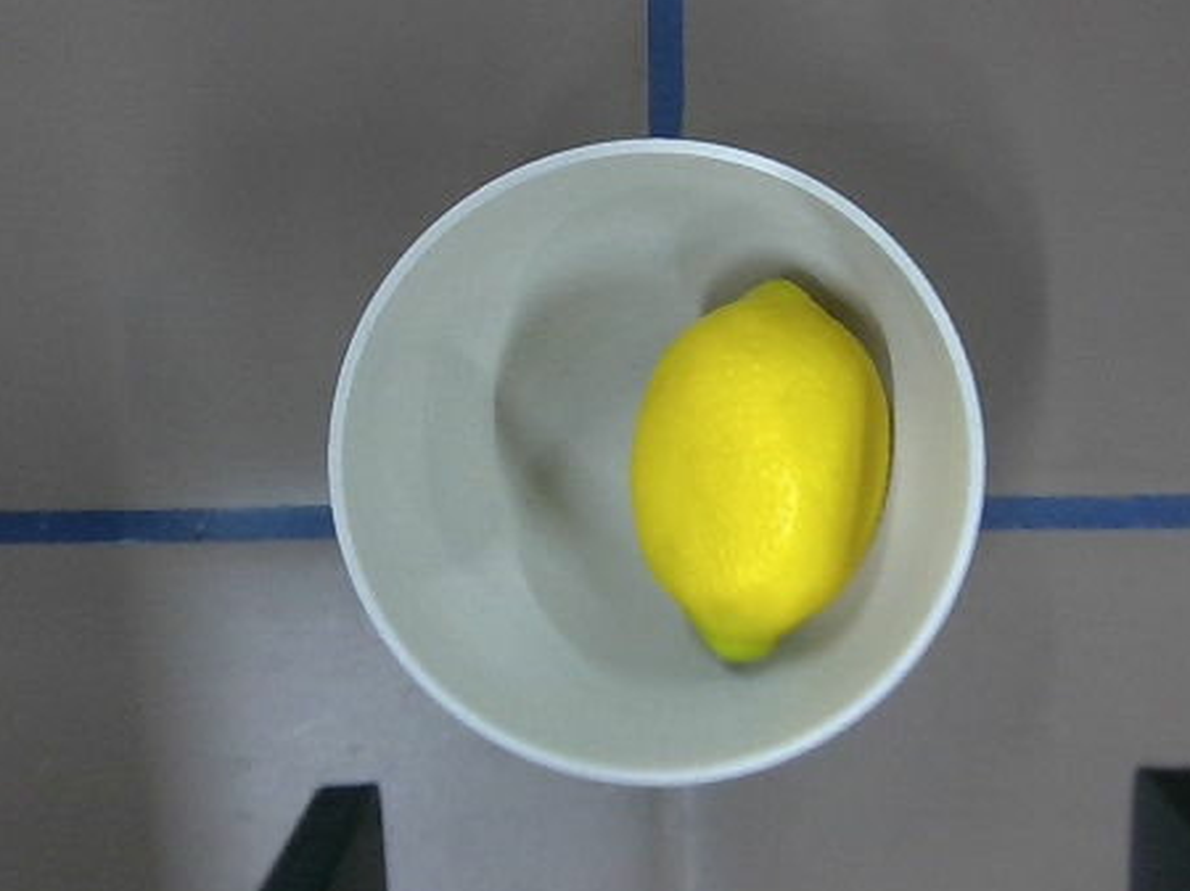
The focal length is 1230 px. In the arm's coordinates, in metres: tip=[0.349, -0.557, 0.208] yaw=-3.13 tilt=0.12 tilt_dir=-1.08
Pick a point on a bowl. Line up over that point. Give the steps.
Bowl: pixel (509, 345)
Spot straight below the gripper: (742, 593)
Offset right in the picture ≈ -0.063 m
Offset up in the picture ≈ 0.062 m
Picture right, in the arm's axes = (cos(yaw), sin(yaw)) = (cos(-3.13), sin(-3.13)) = (-1.000, -0.012)
Picture up, in the arm's axes = (-sin(yaw), cos(yaw)) = (0.012, -1.000)
Move = offset right × picture right + offset up × picture up = -0.063 × (-1.000, -0.012) + 0.062 × (0.012, -1.000) = (0.064, -0.061) m
New position = tip + move = (0.349, -0.557) + (0.064, -0.061) = (0.413, -0.618) m
Length of the move = √(0.064² + (-0.061)²) = 0.088 m
Lined up before the move (within 0.02 m)? 0.088 ≥ 0.02, so no
